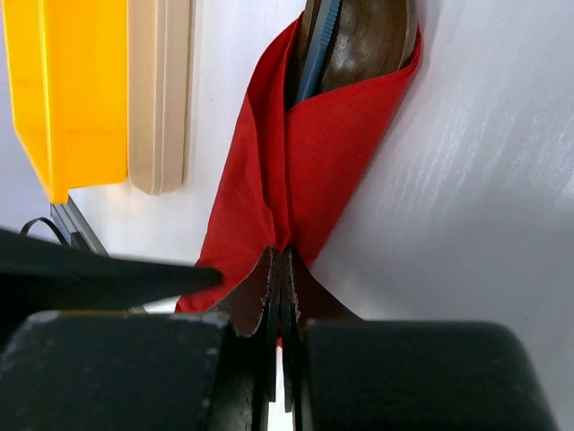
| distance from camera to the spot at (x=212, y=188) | 211 millimeters |
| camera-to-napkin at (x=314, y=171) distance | 129 millimeters |
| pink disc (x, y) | can't see any pink disc |
